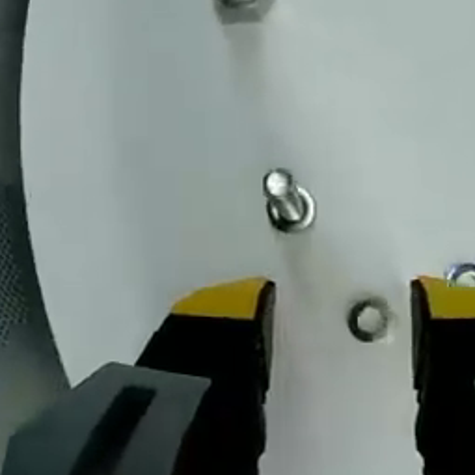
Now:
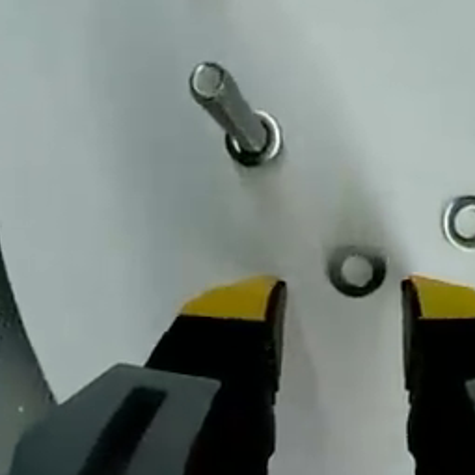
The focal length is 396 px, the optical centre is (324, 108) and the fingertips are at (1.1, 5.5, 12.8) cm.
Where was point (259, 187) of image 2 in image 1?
[292, 249]
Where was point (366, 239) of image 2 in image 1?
[379, 291]
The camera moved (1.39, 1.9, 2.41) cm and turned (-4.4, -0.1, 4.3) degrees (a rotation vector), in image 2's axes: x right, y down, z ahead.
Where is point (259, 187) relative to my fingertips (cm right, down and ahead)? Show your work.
Match in image 1: (292, 249)
Lens distortion: small
Without the rotation = (292, 249) rotated by (4.4, 0.1, -4.3) degrees = (303, 218)
Disparity in x = 303 − 259 = 44 px
Pixels from centre = 303 − 324 = -21 px
Depth = (focal length × move right − pixels from centre × move ahead) / disparity = (396 × 1.39 − (-21) × 2.41) / 44 = (550.44 − (-50.61)) / 44 = 601.05 / 44 = 13.7 cm
Right of the camera = (x − centre x) × depth / focal length = (259 − 324) × 13.7 / 396 = -2.2 cm
Down from the camera = (y − centre y) × depth / focal length = (187 − 108) × 13.7 / 396 = 2.7 cm
From the fingertips = (right, down, depth) − fingertips = (-2.2, 2.7, 13.7) − (1.1, 5.5, 12.8) = (-3.3, -2.8, 0.9) cm
Between the fingers? no
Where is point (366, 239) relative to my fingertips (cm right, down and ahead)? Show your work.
Match in image 1: (379, 291)
Lens distortion: too large to triangulate
Depth ≈ 13.1 cm
Right of the camera ≈ 1.4 cm
Down from the camera ≈ 4.5 cm
From the fingertips = (right, down, depth) − fingertips = (1.4, 4.5, 13.1) − (1.1, 5.5, 12.8) = (0.3, -1.0, 0.3) cm
Between the fingers? yes
